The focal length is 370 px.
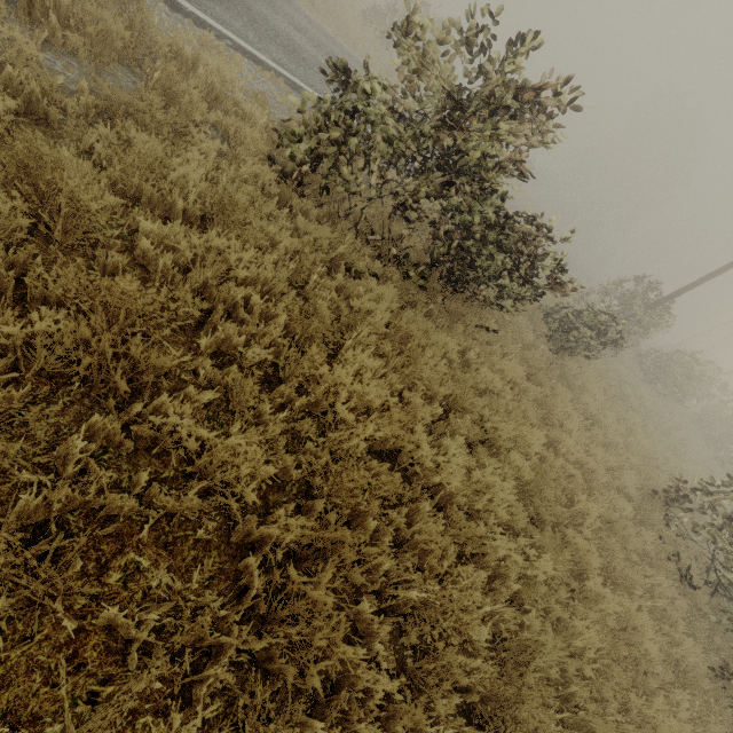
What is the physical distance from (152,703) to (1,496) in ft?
4.71

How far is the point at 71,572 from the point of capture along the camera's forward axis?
1922mm

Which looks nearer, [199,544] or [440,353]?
[199,544]

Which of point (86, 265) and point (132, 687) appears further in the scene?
point (86, 265)

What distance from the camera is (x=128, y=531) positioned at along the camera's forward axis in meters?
2.36

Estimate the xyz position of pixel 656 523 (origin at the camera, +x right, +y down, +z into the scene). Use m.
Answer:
(6.11, 3.31, 7.71)

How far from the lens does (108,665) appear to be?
1998 mm

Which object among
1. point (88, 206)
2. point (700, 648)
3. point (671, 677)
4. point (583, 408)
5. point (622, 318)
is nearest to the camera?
point (88, 206)

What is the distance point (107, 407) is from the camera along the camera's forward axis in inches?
104

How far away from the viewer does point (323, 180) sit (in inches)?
212

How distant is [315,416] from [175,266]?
2.08 metres

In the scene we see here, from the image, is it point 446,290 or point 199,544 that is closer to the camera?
point 199,544

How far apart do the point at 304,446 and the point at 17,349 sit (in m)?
2.23

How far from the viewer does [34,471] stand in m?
2.21

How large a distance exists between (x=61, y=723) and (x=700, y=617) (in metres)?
10.1

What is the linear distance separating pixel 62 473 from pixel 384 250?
5540 millimetres

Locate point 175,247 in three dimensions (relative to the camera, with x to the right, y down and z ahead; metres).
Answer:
(-1.88, -1.17, 3.62)

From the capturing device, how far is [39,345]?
2.37 metres

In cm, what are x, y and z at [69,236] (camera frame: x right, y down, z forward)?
(-244, -107, 301)

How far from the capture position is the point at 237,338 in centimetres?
336

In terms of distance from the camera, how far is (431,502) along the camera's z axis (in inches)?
166

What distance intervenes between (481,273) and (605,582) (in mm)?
5395

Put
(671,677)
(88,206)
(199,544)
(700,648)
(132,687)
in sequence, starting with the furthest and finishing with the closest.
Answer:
(700,648) → (671,677) → (88,206) → (199,544) → (132,687)
